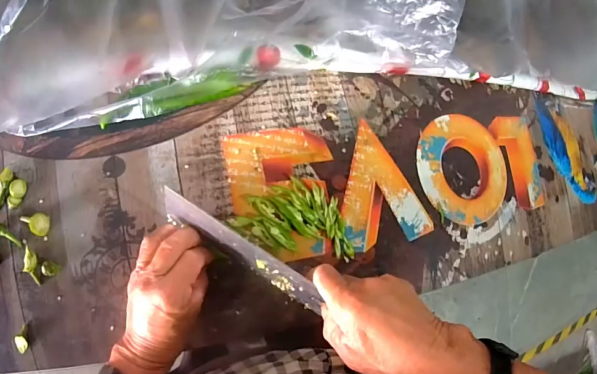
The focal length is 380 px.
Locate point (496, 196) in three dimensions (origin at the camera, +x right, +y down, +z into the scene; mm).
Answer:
(269, 5, 465)

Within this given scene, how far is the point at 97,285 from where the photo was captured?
32.5cm

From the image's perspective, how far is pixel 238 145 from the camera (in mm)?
385

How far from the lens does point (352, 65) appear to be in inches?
15.67

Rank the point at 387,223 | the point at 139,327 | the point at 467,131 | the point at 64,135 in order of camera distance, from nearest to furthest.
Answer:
the point at 139,327 < the point at 64,135 < the point at 387,223 < the point at 467,131

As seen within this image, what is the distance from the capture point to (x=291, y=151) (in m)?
0.398

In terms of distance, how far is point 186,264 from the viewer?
29.7cm

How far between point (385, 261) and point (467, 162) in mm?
178

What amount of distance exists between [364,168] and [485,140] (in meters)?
0.200

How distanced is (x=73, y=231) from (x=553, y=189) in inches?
25.99

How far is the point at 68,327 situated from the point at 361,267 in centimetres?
31.4

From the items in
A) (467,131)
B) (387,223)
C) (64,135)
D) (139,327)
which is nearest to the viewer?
(139,327)

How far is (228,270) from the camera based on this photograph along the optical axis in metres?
0.360

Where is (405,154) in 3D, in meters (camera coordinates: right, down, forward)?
(0.126, -0.040, 0.435)

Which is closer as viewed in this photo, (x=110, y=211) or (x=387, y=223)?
(x=110, y=211)

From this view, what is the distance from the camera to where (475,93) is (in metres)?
0.486

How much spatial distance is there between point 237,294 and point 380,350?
166 mm

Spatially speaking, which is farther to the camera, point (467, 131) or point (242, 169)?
point (467, 131)

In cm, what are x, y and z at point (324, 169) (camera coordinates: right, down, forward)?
(2.8, -1.8, 40.4)

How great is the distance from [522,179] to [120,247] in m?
0.531

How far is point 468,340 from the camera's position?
0.797ft

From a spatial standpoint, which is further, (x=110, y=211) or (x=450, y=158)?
(x=450, y=158)

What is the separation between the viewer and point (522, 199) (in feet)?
1.579
